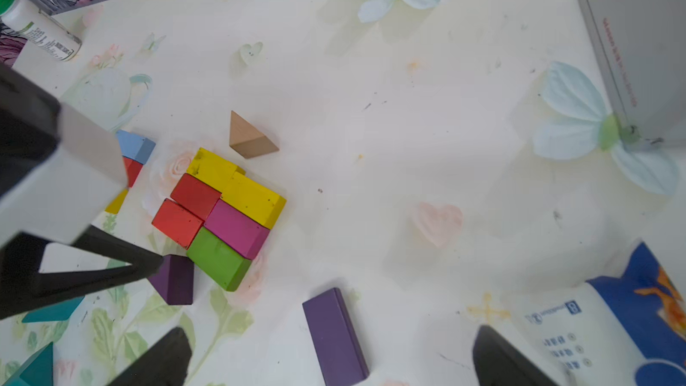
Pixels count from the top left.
[request] depth of the loose purple brick at pixel (332,340)
Tell me briefly.
[reply] About 8.3 inches from the camera.
[request] Lining up with the blue-and-white snack packet at pixel (638,351) — what's the left/right and up/down move for the gripper? Answer in a sentence.
[reply] Move 5.9 inches right and 1.9 inches down.
[request] How much does the wrist need to advance for the fingertips to be even with the blue-and-white snack packet at pixel (638,351)? Tell me briefly.
[reply] 1.1 inches in the pointing direction.
[request] how far to strafe and how far to raise or lower to aim at the loose purple brick at pixel (332,340)
Answer in a sentence.
[reply] Move the gripper 0.0 inches right and 4.2 inches down.
